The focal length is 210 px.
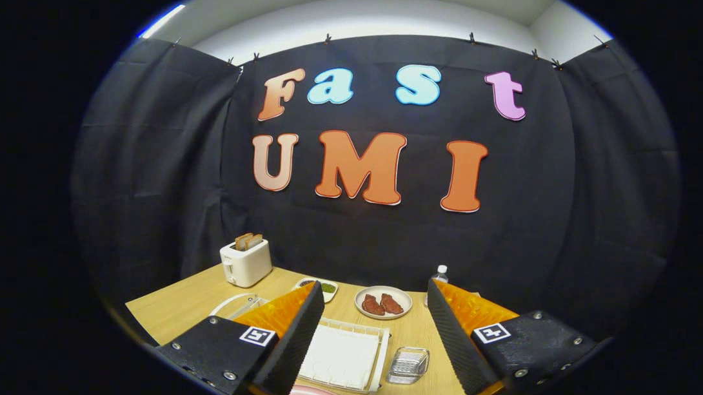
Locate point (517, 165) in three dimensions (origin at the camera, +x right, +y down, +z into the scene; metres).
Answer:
(0.622, -0.141, 0.610)

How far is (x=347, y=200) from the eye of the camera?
82.1cm

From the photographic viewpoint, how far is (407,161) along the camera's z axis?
73.7 cm

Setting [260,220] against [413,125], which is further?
[260,220]

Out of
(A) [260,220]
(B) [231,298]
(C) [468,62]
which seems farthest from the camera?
(A) [260,220]

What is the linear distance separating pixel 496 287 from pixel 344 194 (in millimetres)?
794

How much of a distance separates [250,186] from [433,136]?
864 millimetres

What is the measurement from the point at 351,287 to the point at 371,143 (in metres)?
0.63

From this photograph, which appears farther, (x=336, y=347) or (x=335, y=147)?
(x=335, y=147)

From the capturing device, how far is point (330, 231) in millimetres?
856

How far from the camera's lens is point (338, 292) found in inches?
27.11

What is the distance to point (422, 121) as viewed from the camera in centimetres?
70.8

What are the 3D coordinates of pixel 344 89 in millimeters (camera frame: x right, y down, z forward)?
(-44, -527, 791)

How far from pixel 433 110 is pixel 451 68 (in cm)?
26.4

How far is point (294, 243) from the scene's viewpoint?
91.8cm

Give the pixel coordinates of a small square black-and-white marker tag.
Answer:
(258, 335)

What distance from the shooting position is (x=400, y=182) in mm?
752

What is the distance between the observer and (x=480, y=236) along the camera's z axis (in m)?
0.68
